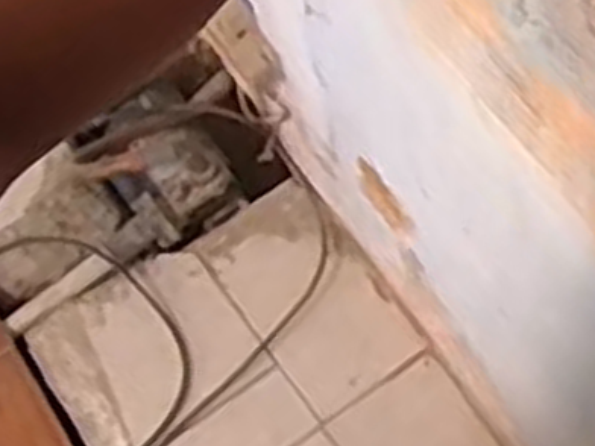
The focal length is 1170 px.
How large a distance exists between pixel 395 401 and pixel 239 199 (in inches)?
14.12

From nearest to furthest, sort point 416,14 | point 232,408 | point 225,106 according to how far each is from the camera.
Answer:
1. point 416,14
2. point 232,408
3. point 225,106

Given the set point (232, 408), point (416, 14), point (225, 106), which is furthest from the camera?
point (225, 106)

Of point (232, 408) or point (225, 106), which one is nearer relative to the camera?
point (232, 408)

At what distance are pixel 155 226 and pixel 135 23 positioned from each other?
4.168ft

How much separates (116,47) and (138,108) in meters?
1.328

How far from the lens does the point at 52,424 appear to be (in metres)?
1.633

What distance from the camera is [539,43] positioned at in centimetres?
61.0

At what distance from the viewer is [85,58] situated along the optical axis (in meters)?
0.397

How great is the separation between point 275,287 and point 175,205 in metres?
0.176

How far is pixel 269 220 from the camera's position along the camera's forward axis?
1651mm

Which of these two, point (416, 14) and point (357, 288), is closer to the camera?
point (416, 14)

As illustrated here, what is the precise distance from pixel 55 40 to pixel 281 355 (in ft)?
3.977

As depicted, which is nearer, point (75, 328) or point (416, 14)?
point (416, 14)

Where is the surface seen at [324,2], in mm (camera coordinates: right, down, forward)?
(24, -186, 1012)

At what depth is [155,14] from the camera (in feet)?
1.283

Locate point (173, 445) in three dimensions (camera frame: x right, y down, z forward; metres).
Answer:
(-0.160, 0.293, 1.573)

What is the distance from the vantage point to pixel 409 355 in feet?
5.107

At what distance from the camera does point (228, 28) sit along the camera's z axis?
130.7cm

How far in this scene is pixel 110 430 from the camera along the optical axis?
1.589 m

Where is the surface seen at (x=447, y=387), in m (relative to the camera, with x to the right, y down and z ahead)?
(0.196, 0.218, 1.535)

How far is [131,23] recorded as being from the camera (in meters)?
0.393

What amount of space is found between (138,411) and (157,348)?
88 mm
